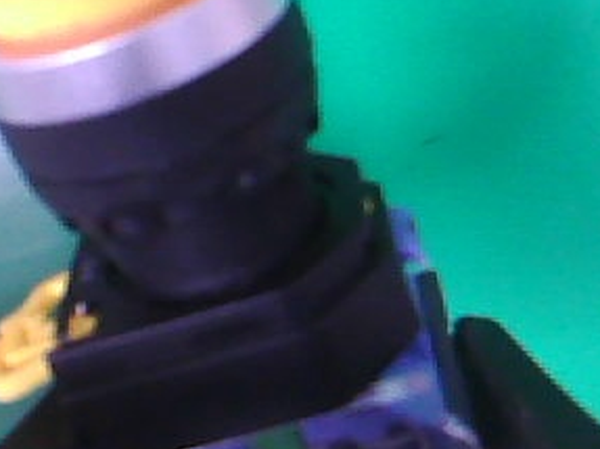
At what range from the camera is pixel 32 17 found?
82 mm

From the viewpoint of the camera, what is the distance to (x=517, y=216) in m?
0.230

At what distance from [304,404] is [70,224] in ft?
0.088

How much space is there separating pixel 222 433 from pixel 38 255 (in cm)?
8.2

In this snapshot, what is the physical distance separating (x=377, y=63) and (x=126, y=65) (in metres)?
0.138

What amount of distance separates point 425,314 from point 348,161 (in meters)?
0.017

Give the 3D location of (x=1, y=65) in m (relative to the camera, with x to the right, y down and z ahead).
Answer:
(-0.024, -0.013, 0.083)

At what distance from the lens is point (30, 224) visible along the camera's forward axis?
16.5cm

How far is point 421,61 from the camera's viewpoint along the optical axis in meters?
0.216

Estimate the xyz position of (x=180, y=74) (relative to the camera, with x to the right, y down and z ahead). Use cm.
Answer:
(-1.0, -1.2, 8.4)

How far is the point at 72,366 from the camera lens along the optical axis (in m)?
0.093

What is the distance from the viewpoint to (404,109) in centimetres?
21.9

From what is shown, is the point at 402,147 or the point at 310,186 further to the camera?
the point at 402,147

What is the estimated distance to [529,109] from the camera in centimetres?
22.2

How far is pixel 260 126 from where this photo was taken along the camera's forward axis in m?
0.089

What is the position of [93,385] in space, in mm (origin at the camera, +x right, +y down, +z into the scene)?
(-19, 14, 94)

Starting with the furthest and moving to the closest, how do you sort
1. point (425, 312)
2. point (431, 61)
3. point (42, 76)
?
point (431, 61) > point (425, 312) > point (42, 76)

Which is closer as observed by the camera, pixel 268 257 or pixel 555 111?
pixel 268 257

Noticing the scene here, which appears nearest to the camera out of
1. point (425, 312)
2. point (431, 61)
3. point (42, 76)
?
point (42, 76)

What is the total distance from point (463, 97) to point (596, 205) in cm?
4.0

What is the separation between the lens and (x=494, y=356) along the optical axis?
0.340 feet

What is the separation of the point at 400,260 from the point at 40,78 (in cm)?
3.7
